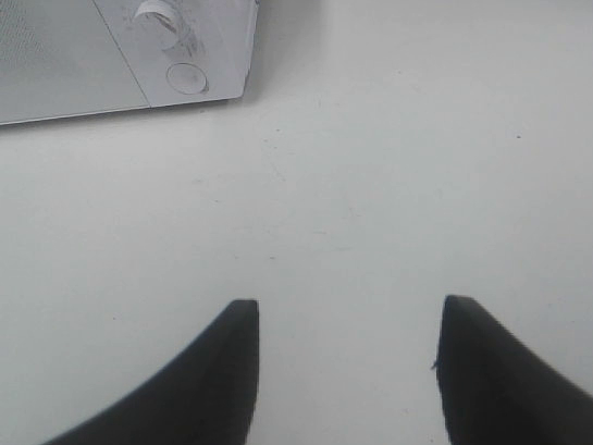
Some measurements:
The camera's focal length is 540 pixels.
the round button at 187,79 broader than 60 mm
no
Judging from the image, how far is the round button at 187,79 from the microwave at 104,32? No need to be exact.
77 mm
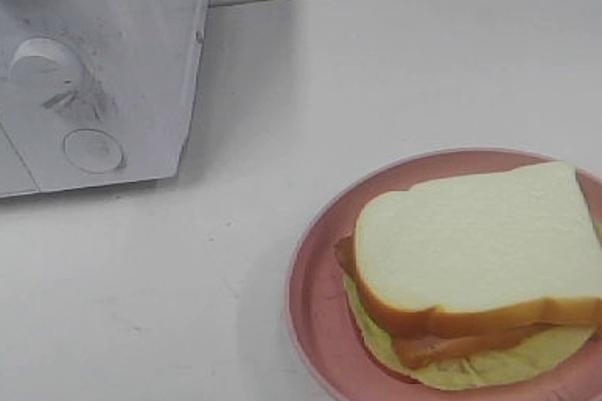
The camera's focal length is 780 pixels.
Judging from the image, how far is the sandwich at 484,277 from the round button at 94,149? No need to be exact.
272 mm
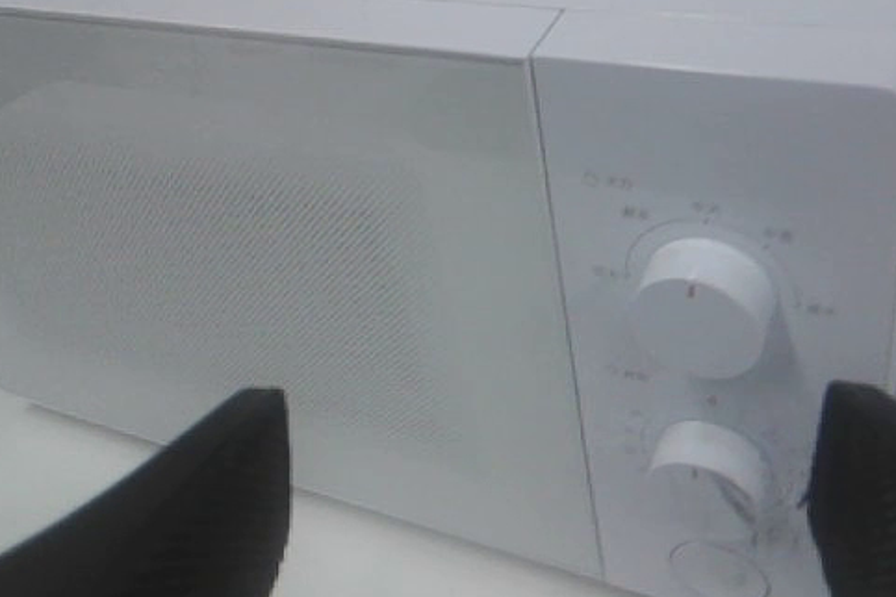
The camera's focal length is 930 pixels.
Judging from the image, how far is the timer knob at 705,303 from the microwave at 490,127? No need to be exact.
76 mm
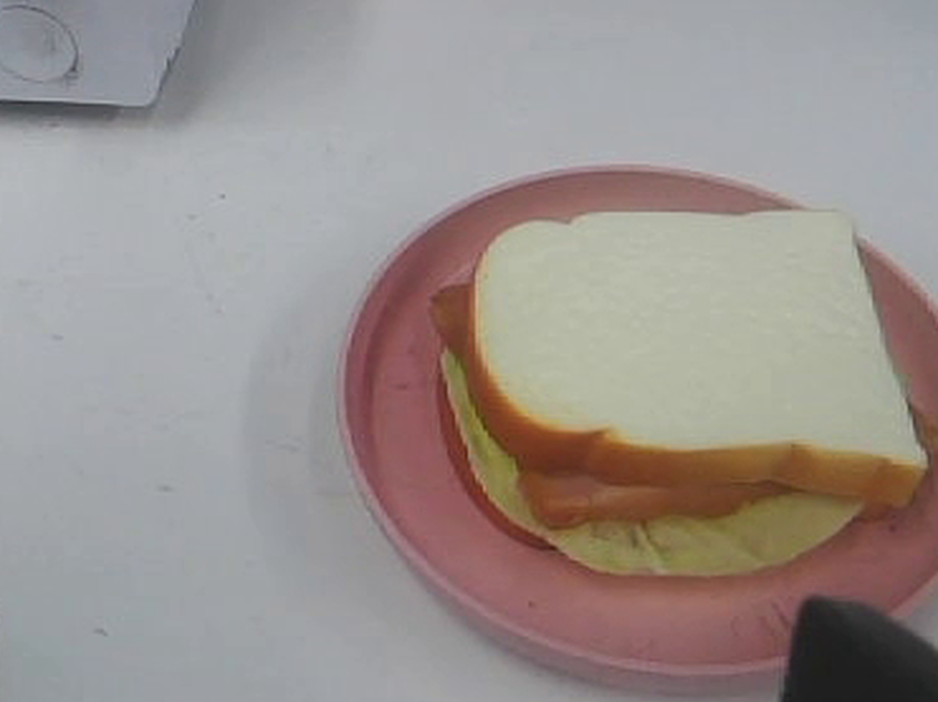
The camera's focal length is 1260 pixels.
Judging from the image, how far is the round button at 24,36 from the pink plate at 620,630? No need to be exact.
321 mm
